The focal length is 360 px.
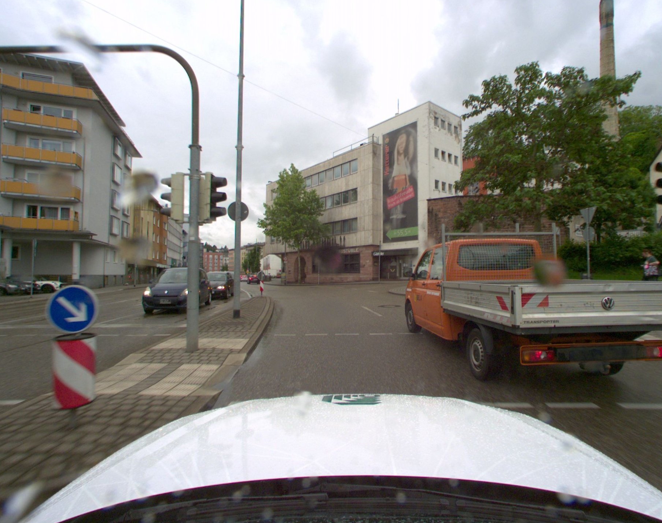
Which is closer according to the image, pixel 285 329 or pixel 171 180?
pixel 171 180

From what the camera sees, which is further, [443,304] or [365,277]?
[365,277]

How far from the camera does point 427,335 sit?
706 centimetres

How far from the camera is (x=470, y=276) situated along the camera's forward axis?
533cm

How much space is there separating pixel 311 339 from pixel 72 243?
31922 mm

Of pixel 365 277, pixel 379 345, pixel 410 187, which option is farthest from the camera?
pixel 365 277

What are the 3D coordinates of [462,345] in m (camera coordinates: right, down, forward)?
(2.00, 1.25, 5.31)

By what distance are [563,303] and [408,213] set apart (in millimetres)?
33033

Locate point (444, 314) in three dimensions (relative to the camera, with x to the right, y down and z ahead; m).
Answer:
(1.83, 0.84, 5.61)

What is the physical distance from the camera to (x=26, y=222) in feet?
95.0

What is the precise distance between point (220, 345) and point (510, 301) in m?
5.41

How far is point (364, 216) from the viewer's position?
126 feet

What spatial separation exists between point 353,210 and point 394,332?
32.8 m

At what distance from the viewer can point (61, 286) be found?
97.7ft

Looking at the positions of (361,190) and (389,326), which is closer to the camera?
(389,326)

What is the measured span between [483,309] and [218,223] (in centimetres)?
478

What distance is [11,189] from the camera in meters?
28.6

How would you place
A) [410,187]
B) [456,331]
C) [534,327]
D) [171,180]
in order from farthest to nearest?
[410,187] → [171,180] → [456,331] → [534,327]

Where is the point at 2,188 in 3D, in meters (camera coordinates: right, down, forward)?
(-25.08, -5.49, 28.44)

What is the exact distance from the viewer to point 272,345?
7.33 m

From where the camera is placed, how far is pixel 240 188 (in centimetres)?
1046

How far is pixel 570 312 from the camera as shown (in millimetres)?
3094

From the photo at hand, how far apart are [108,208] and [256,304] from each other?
29736 millimetres
